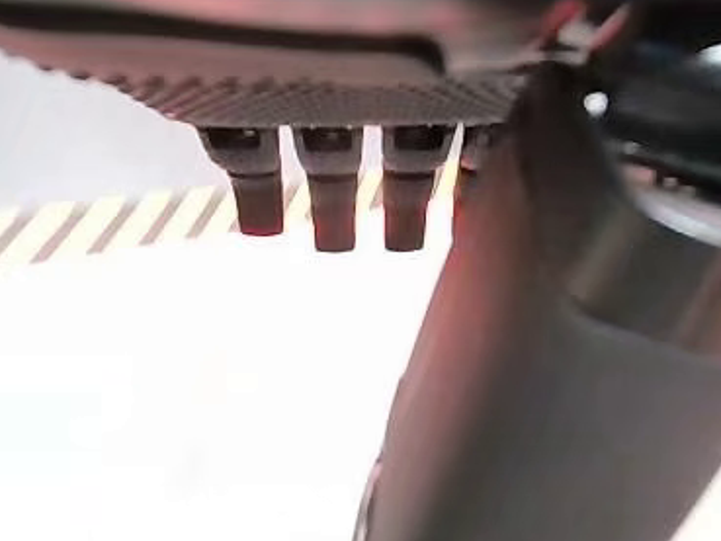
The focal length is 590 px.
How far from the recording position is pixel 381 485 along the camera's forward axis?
3.39 inches

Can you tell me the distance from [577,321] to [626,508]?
2.5 centimetres

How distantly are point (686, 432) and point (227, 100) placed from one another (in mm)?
67

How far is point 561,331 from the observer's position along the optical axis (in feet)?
0.174

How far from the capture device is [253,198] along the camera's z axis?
16.3cm

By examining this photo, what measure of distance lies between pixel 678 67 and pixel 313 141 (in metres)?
0.105

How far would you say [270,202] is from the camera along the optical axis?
167mm

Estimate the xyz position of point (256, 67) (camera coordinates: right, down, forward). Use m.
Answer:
(-0.011, -0.022, 0.064)

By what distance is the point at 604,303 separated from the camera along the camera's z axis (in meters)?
0.050

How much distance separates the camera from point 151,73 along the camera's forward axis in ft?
0.219

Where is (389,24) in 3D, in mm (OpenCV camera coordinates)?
(3, -23, 54)

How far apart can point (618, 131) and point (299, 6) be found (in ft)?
0.102

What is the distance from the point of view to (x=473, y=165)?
122 millimetres

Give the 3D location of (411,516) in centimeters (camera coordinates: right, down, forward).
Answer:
(0.7, 3.2, 7.6)

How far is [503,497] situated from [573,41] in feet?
0.158

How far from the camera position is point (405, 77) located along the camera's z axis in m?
0.064

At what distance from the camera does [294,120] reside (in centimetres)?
9.2
